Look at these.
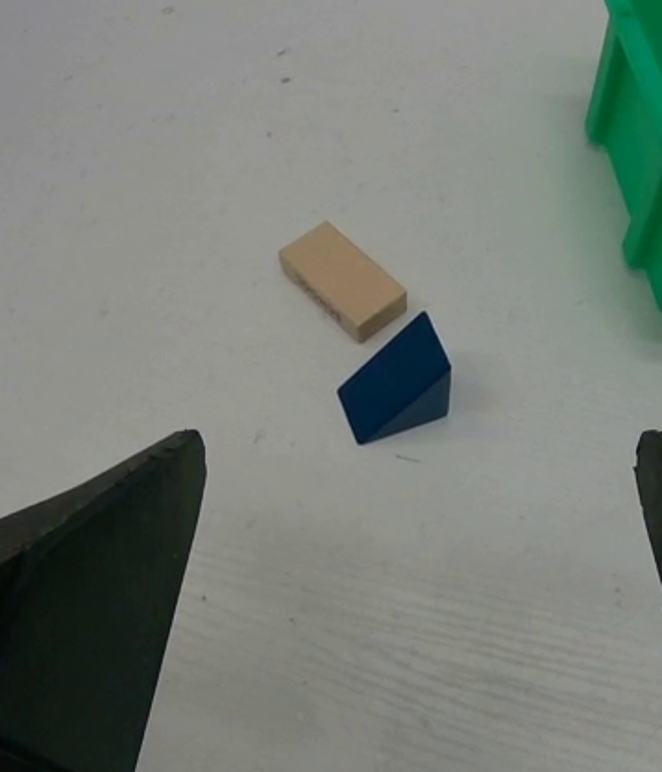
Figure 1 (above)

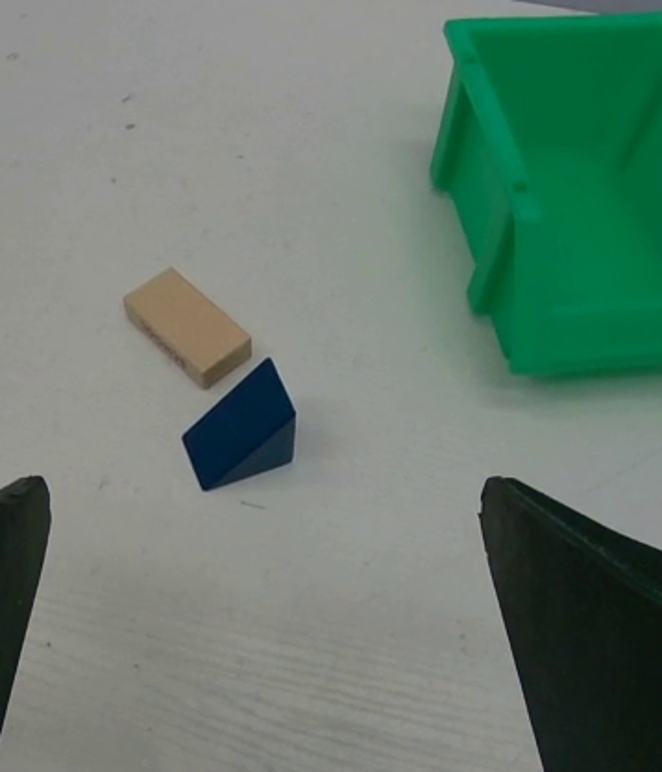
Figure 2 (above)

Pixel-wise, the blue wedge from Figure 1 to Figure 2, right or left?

Left

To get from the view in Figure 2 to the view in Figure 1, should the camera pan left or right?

Left

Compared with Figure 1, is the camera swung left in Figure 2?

No

